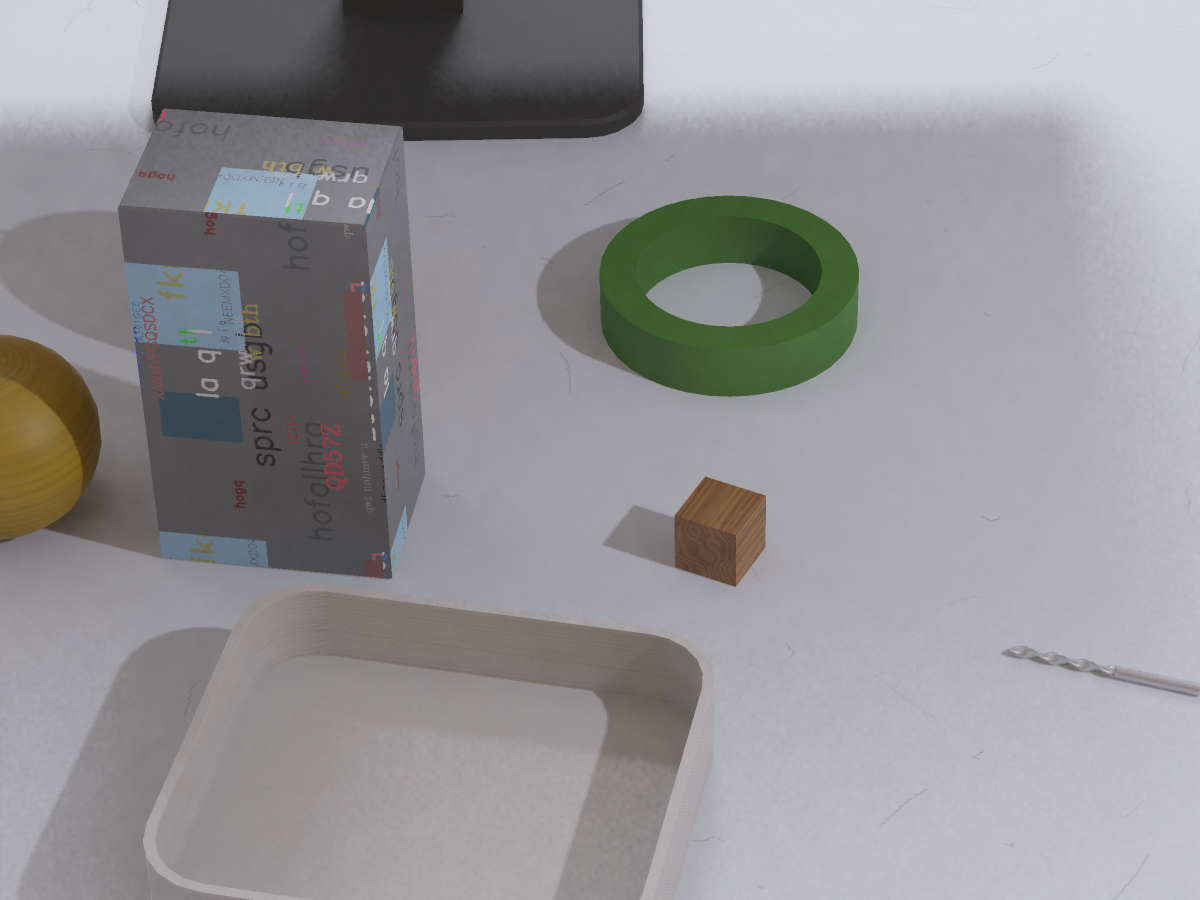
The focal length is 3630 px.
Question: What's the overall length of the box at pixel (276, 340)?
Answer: 0.6 feet.

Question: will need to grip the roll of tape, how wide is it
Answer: 0.3 feet, roughly.

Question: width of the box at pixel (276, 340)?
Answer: Looks like 0.4 feet.

